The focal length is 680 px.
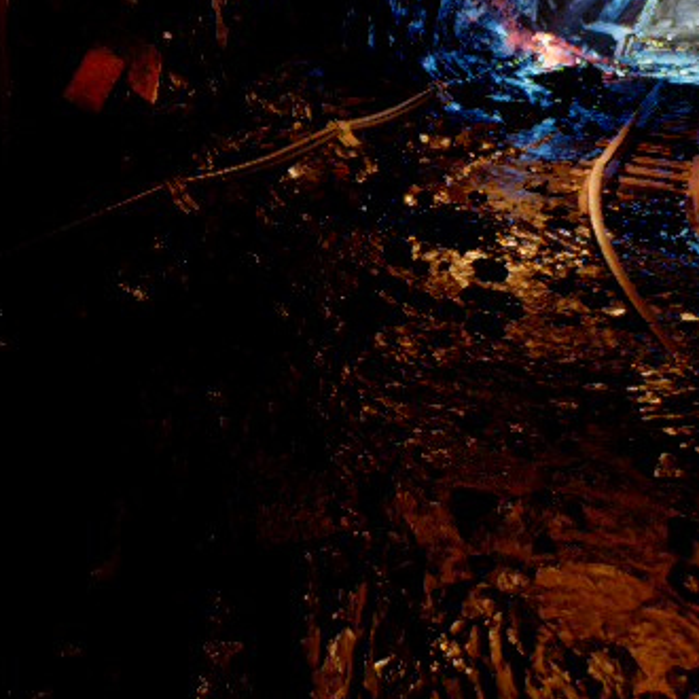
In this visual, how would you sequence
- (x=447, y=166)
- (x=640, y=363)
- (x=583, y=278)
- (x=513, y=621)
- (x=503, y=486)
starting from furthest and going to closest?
1. (x=447, y=166)
2. (x=583, y=278)
3. (x=640, y=363)
4. (x=503, y=486)
5. (x=513, y=621)

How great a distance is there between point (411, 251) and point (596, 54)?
60.0ft

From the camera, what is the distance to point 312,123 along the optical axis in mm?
7655

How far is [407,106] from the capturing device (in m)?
8.78

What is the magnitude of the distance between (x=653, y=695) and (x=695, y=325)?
266cm

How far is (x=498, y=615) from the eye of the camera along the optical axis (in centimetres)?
225

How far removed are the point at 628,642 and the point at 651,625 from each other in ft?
0.38

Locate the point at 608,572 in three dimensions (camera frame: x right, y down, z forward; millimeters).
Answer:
(807, 706, 2496)

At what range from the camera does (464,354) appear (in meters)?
3.63

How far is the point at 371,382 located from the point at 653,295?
7.87 ft

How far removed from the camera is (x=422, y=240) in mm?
5249

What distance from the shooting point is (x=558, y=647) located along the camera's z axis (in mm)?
2169

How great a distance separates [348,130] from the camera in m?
7.47

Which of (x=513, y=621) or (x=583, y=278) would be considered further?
(x=583, y=278)

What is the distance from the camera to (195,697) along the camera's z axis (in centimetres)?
179

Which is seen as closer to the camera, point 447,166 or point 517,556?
point 517,556

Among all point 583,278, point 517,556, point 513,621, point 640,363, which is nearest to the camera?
point 513,621

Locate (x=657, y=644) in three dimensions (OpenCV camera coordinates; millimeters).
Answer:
(861, 841, 2284)

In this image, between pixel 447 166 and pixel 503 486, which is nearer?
pixel 503 486

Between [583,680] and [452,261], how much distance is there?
127 inches

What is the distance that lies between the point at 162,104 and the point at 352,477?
15.5ft

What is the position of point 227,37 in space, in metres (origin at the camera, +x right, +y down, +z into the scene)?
(-1.55, -3.99, 8.14)

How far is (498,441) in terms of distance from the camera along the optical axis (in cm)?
304
